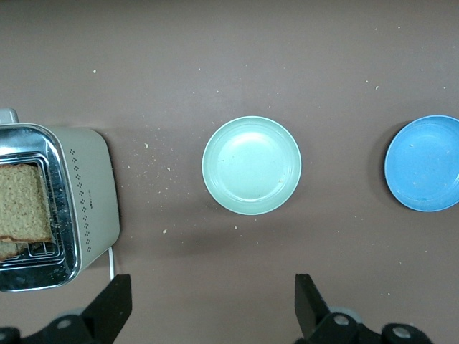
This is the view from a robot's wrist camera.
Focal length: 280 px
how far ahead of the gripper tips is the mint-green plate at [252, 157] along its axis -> 413 mm ahead.
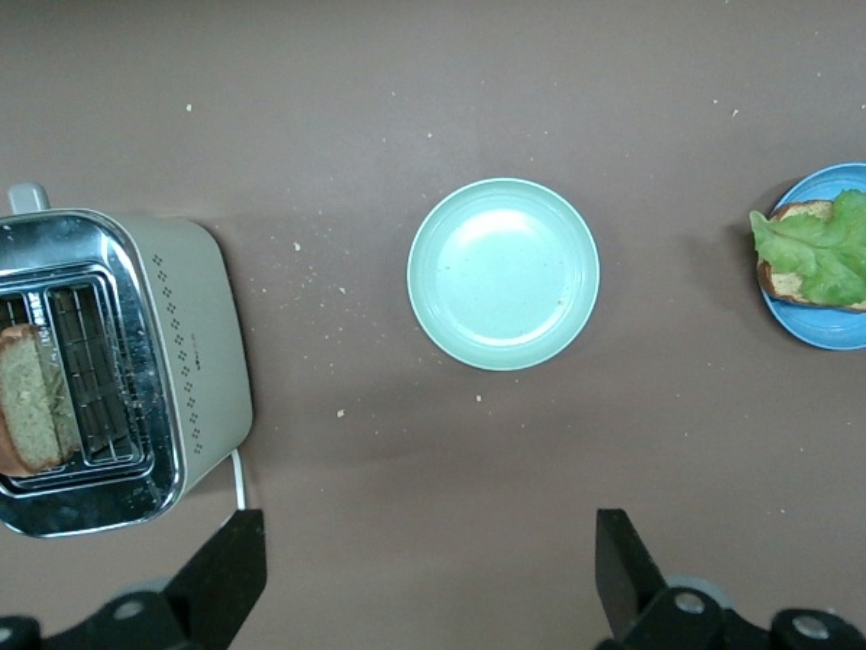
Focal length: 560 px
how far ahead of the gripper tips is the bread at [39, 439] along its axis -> 230 mm ahead.
